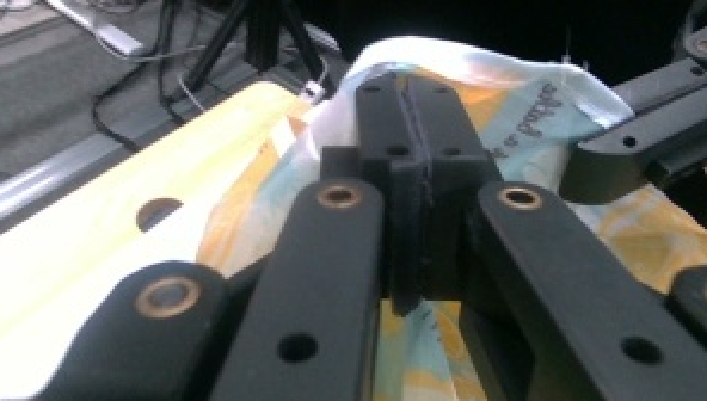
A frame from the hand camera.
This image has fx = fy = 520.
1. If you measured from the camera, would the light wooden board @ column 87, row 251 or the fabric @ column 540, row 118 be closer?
fabric
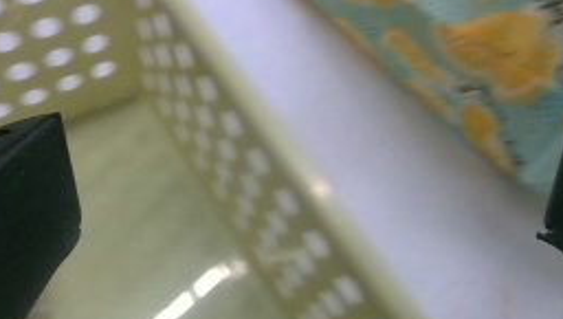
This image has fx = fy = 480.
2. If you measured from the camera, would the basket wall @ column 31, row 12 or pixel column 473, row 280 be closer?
basket wall @ column 31, row 12
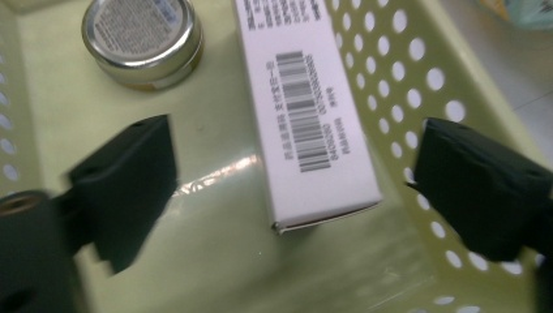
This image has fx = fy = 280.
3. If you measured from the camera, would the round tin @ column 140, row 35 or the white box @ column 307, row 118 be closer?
white box
